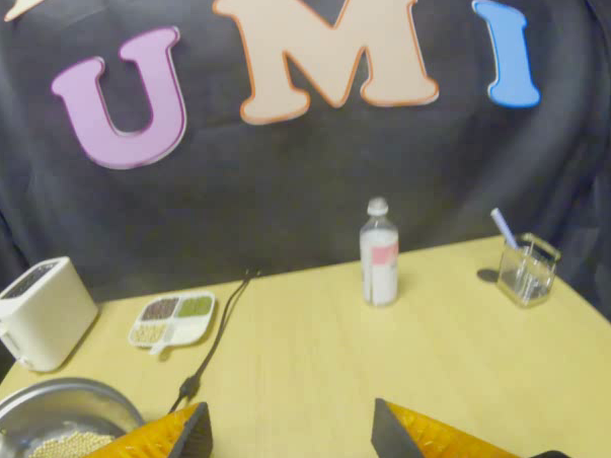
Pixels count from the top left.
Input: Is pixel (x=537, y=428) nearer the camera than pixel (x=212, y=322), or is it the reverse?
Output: Pixel (x=537, y=428)
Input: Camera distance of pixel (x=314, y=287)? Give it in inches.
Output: 23.9 inches
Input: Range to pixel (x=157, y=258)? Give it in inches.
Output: 26.0 inches
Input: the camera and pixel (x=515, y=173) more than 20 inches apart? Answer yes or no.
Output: Yes
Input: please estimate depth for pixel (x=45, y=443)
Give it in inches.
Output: 8.4 inches
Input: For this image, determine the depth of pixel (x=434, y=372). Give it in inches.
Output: 14.6 inches
